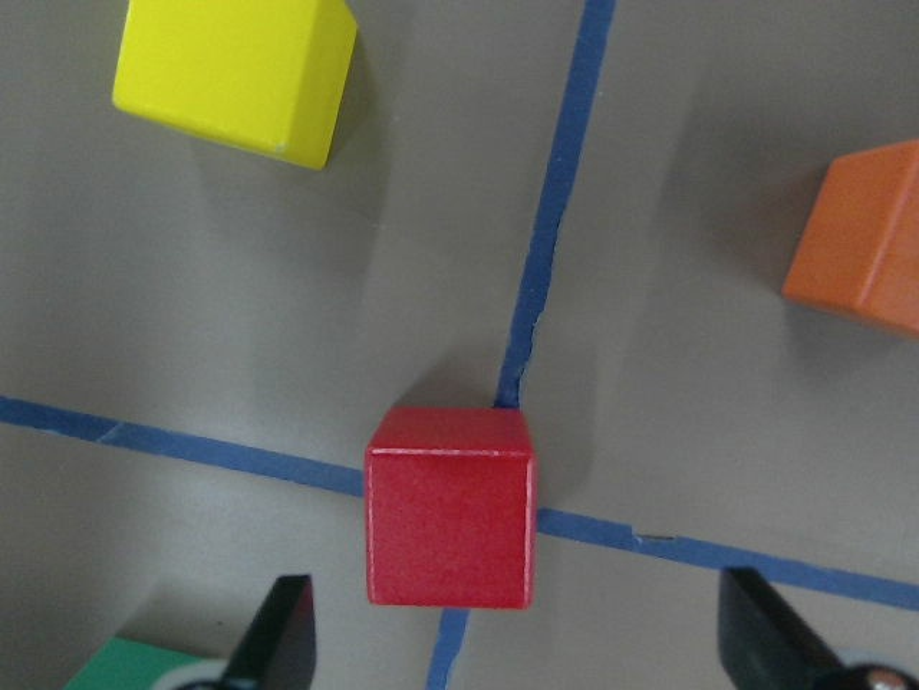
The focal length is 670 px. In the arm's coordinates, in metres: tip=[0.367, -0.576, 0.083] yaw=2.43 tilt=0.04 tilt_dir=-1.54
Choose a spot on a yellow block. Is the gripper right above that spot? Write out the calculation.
Yellow block: pixel (247, 75)
Going straight down, the gripper lands at: (506, 536)
Offset right in the picture: about -0.066 m
Offset up in the picture: about 0.128 m
Picture right, in the arm's axes = (cos(yaw), sin(yaw)) = (cos(2.43), sin(2.43)) = (-0.757, 0.653)
Picture up, in the arm's axes = (-sin(yaw), cos(yaw)) = (-0.653, -0.757)
Move = offset right * picture right + offset up * picture up = -0.066 * (-0.757, 0.653) + 0.128 * (-0.653, -0.757) = (-0.034, -0.140) m
Goal = tip + move = (0.367, -0.576) + (-0.034, -0.140) = (0.333, -0.716) m
Length of the move = sqrt((-0.034)^2 + (-0.140)^2) = 0.144 m
Lined up (within 0.02 m)? 0.144 >= 0.02, so no
